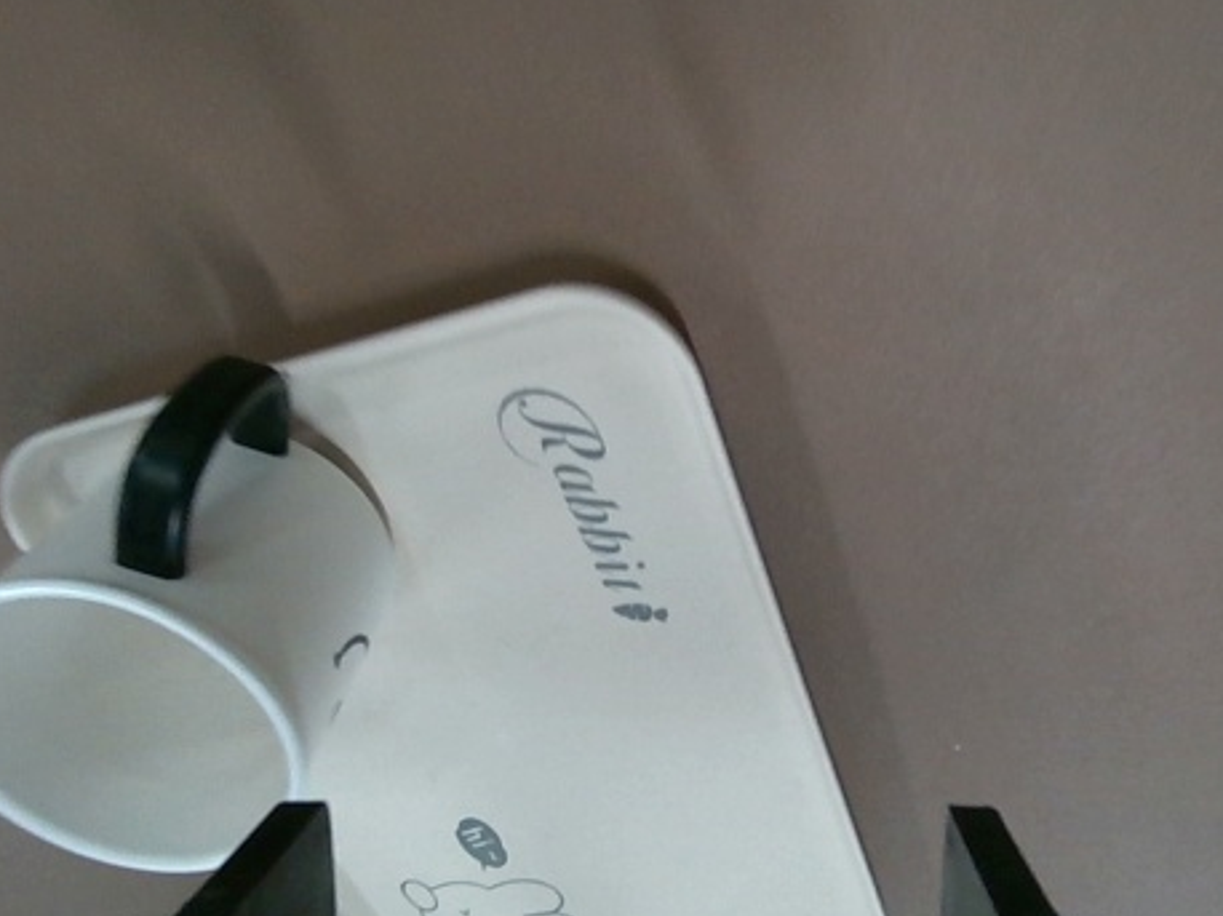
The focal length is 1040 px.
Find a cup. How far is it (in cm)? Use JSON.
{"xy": [134, 693], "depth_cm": 30.1}
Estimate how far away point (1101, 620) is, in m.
0.318
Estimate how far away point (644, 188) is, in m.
0.261
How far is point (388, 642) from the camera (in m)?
0.341
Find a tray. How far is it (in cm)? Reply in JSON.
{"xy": [572, 767], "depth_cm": 36.4}
